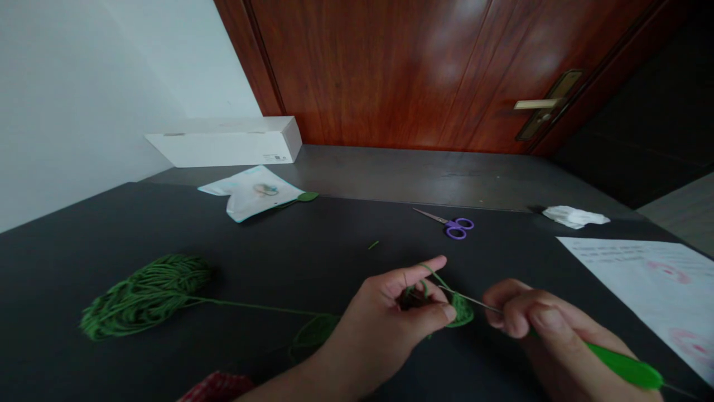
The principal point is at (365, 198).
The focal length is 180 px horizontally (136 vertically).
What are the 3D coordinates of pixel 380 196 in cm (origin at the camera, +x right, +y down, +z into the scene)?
(3.4, -0.5, 40.8)

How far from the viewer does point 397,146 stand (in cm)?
71.2

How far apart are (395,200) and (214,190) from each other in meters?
0.38

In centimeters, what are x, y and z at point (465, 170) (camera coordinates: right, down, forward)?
(30.5, -11.2, 54.3)

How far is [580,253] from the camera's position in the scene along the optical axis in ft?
0.95

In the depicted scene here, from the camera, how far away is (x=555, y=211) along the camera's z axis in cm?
34.9

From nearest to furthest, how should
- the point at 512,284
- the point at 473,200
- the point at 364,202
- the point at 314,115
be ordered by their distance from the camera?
the point at 512,284
the point at 364,202
the point at 473,200
the point at 314,115

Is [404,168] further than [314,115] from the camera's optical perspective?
No

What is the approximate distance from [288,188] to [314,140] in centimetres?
42.9

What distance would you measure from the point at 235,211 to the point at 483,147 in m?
0.84

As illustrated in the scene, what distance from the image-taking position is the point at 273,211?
36.6 centimetres

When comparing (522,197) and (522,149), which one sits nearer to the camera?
(522,197)

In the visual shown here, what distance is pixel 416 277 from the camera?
0.16 metres

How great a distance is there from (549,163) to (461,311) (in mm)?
775

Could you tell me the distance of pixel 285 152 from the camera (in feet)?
1.77

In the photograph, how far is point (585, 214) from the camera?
33.7cm

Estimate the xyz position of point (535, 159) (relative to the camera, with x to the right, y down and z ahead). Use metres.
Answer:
(0.617, -0.187, 0.643)

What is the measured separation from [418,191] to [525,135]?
0.54 meters

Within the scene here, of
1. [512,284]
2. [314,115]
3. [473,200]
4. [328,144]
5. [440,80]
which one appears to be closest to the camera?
[512,284]

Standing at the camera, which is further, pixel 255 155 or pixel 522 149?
pixel 522 149

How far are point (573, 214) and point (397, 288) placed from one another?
16.23 inches

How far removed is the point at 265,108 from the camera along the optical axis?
2.107ft

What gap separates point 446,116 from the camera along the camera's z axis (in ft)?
1.99
